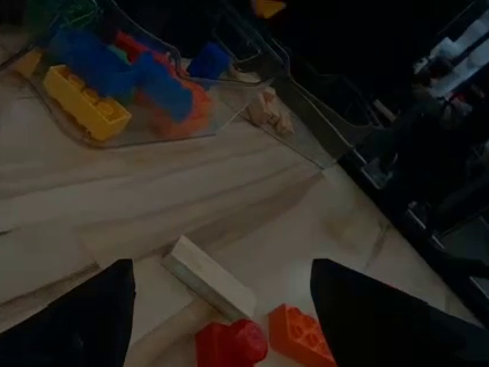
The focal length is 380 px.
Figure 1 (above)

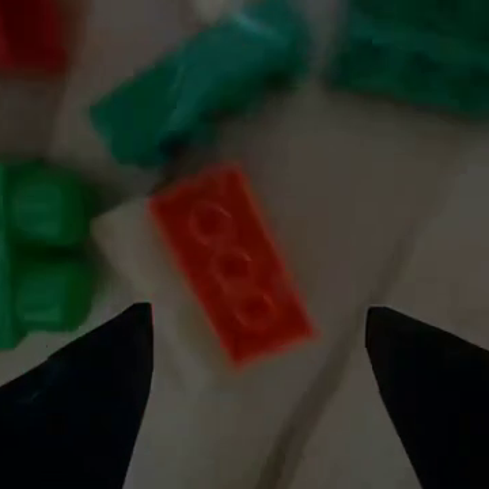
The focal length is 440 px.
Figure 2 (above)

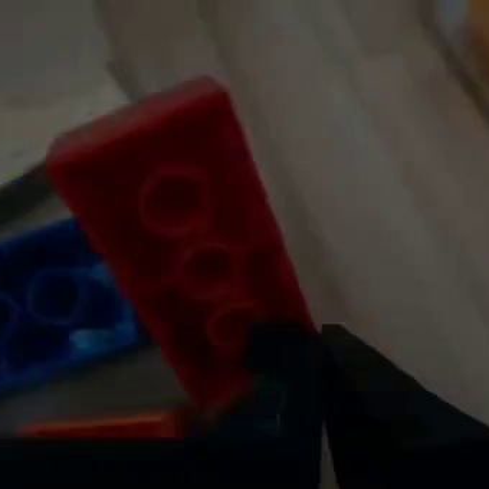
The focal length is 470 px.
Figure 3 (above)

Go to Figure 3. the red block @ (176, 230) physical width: 0.030 metres
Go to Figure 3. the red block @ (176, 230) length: 0.050 metres
